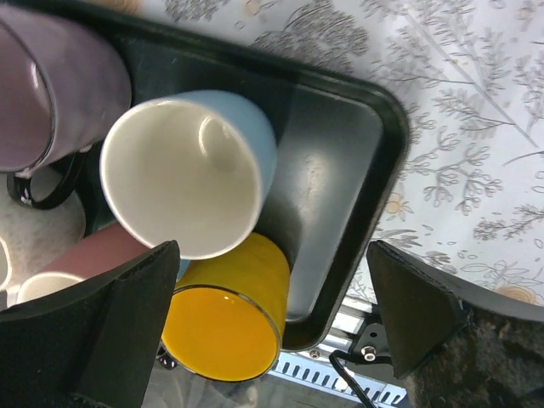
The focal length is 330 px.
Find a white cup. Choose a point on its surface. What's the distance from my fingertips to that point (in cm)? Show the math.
Where the fingertips would meet: pixel (273, 249), depth ≈ 14.9 cm
White cup: pixel (188, 161), depth ≈ 22.4 cm
Forward = object depth − fingertip depth = 22.4 − 14.9 = 7.5 cm
Right of the fingertips ≈ -5.8 cm
Down from the fingertips ≈ -5.0 cm
Total distance = √(forward² + right² + down²) = √(7.5² + (-5.8)² + (-5.0)²) = 10.7 cm
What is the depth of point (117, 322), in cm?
9.2
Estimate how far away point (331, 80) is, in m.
0.207
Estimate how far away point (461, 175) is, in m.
0.240
